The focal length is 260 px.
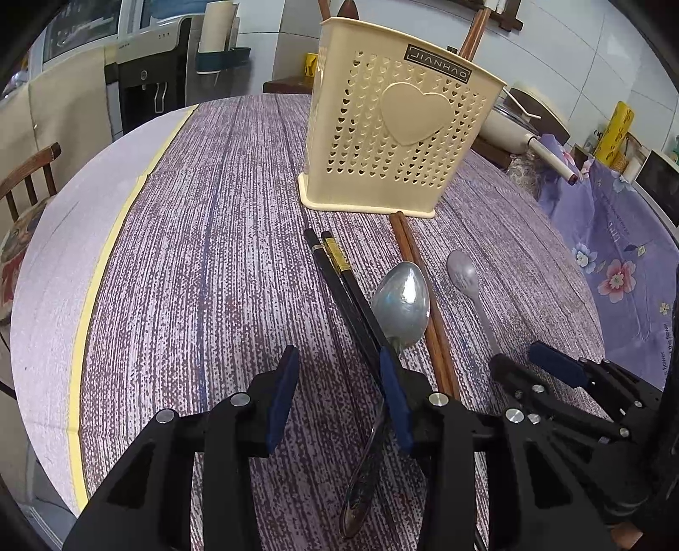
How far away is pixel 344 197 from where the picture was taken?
0.685 feet

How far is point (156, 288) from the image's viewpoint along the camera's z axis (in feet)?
0.446

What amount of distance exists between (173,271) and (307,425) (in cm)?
12.7

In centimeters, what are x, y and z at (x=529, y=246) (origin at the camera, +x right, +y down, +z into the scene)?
(23.9, -4.7, 26.3)

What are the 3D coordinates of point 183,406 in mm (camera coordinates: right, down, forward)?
(-77, 60, 101)

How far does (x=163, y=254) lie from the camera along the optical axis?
6.01 inches

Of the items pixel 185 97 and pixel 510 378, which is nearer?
pixel 510 378

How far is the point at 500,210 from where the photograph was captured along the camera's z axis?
30.4cm

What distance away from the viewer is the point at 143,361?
0.108m

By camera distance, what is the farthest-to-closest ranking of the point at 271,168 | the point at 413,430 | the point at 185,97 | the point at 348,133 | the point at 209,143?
1. the point at 185,97
2. the point at 209,143
3. the point at 271,168
4. the point at 348,133
5. the point at 413,430

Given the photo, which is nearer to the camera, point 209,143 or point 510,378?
point 510,378

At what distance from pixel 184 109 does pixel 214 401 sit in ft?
1.681

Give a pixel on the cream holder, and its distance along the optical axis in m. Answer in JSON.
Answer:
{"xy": [394, 123], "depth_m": 0.155}

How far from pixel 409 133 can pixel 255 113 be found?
321mm

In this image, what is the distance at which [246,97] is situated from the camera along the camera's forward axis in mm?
416

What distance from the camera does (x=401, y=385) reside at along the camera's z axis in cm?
8.4

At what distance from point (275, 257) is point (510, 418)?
0.157m

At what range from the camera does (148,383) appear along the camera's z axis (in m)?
0.102
